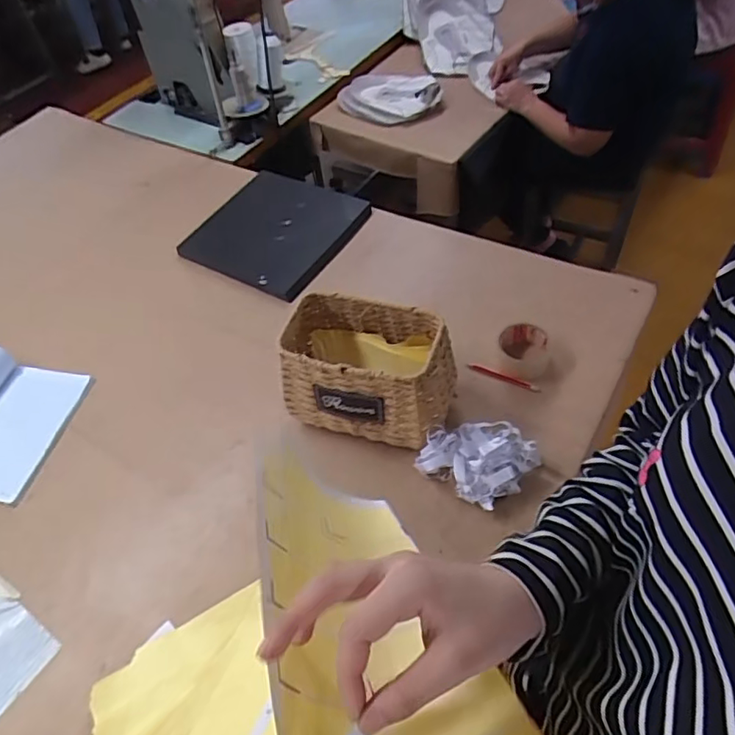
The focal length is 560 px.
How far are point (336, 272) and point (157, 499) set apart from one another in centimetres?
54.3

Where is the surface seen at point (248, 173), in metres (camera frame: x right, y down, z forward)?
(-0.302, -0.494, 1.428)

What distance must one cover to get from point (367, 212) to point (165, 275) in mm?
431

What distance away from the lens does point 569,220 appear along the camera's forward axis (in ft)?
6.18

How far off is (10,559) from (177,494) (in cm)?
24.4

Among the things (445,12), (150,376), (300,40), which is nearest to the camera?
(150,376)

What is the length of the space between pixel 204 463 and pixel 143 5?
133.4 cm

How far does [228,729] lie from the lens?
63.9 centimetres

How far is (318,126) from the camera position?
5.112ft

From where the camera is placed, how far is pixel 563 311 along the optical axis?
96.0 cm

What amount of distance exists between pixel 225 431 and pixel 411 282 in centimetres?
42.7

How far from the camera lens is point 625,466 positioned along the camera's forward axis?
410 millimetres

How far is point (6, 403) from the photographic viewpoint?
3.177 ft

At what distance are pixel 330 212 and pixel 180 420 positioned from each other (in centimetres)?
55.7

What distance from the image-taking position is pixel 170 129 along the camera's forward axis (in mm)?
1519

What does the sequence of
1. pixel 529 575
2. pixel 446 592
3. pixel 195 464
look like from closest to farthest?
pixel 446 592 → pixel 529 575 → pixel 195 464

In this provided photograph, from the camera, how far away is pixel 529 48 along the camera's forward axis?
153.1cm

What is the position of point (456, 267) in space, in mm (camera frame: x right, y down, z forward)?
(163, -184, 1036)

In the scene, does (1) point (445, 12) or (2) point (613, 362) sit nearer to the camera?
(2) point (613, 362)

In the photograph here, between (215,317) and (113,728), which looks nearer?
(113,728)

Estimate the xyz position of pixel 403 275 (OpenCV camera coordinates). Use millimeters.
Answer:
(68, -171, 1051)

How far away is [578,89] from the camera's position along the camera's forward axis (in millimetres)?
1312

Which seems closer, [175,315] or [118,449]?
[118,449]
